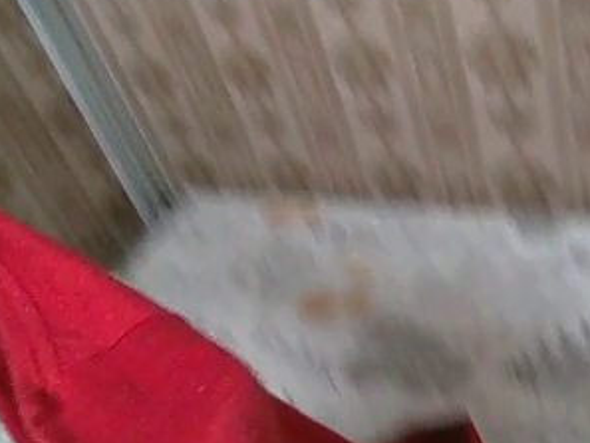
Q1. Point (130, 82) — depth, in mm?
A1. 957 mm

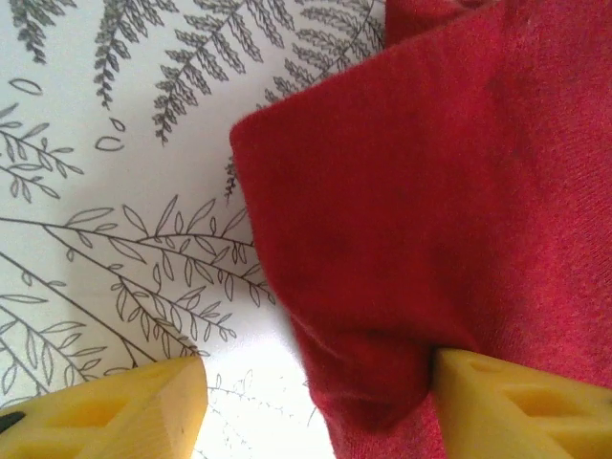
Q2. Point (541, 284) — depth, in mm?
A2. 105 mm

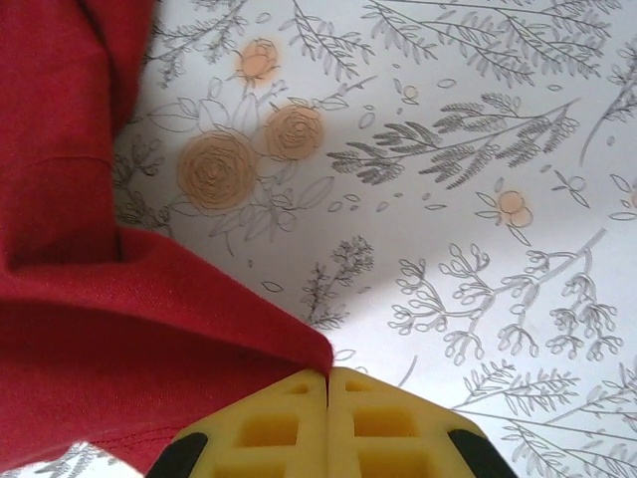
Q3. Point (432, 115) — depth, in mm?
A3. 176 mm

